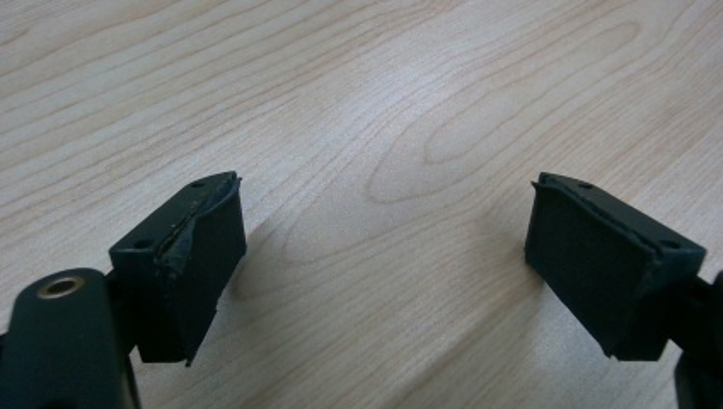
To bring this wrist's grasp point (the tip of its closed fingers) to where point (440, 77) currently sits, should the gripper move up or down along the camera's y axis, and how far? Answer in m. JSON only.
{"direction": "up", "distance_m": 0.040}

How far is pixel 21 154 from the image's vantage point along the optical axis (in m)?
0.118

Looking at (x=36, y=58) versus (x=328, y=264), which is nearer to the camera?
(x=328, y=264)

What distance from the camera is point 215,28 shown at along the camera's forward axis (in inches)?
5.54

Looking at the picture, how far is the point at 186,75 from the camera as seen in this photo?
13.1 centimetres

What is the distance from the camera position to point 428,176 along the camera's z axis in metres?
0.116

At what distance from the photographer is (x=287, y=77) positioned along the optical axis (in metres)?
0.129

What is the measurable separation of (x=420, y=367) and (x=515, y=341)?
2.6 centimetres

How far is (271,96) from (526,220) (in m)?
0.091

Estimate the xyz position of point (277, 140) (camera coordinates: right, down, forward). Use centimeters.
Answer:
(-2.7, -2.1, 11.8)

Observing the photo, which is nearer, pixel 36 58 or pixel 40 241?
pixel 40 241

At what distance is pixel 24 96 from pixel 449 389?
6.53 inches

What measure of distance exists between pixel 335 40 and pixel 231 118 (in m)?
0.048

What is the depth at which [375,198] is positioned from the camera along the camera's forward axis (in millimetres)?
113

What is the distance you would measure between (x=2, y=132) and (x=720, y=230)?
8.85 inches

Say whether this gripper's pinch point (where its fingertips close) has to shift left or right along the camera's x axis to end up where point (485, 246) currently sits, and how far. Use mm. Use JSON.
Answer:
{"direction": "right", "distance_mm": 31}

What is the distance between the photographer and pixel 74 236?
0.108 meters

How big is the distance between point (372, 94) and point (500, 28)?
0.059 metres

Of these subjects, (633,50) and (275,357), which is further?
(633,50)

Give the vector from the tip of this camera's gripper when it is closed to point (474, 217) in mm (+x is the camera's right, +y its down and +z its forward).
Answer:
(29, 8, 3)

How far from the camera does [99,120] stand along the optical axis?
0.404 ft

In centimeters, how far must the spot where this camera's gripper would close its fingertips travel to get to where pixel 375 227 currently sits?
1.1

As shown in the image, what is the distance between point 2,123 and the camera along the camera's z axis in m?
0.123

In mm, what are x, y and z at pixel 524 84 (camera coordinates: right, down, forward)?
(57, -42, 129)

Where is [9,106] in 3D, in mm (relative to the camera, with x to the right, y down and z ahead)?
(-120, -34, 126)
